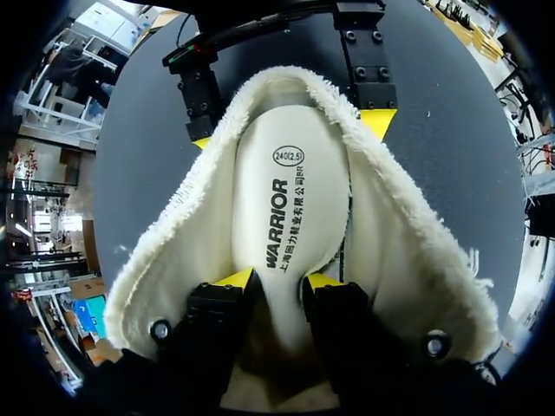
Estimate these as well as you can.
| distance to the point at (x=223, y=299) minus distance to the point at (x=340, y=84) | -43 mm |
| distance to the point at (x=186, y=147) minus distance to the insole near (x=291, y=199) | 50 mm |
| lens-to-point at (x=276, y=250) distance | 99 mm |
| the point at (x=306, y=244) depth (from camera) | 95 mm |
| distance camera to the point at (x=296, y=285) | 96 mm |
